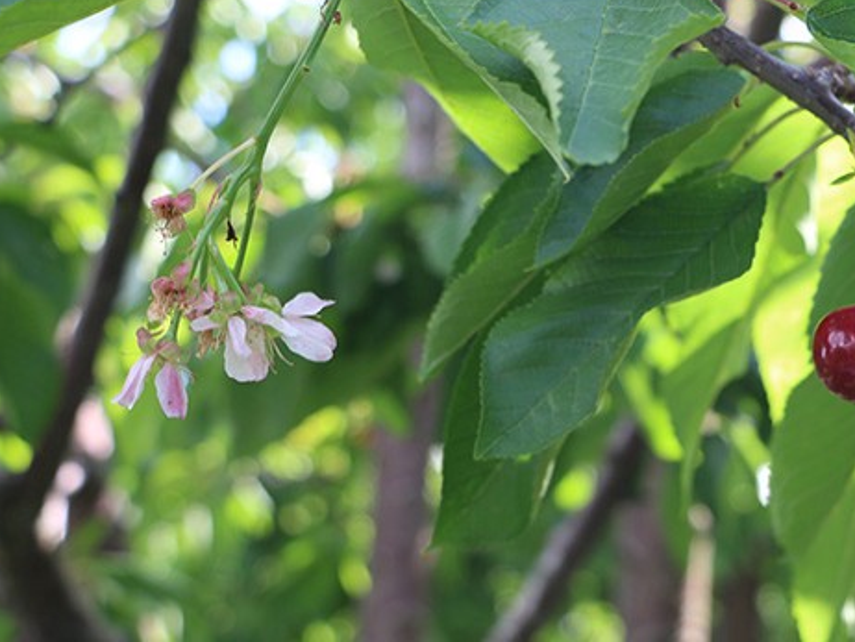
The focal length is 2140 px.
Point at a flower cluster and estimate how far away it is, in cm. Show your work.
Pixel: (217, 324)
Edges: (139, 328), (334, 333)
Size in pixels = √((334 − 139)² + (333 − 328)²) = 195 px
True size ≈ 3.8 cm
Depth = focal length × true size / size in pixels = 2140 × 3.8 / 195 = 41.7 cm
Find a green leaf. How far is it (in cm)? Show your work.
Pixel: (609, 306)
Edges: (476, 443), (746, 180)
Size in pixels = √((746 − 476)² + (443 − 180)²) = 377 px
True size ≈ 7.9 cm
Depth = focal length × true size / size in pixels = 2140 × 7.9 / 377 = 44.8 cm
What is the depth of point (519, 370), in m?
0.438
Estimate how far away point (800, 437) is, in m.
0.515
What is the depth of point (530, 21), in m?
0.373
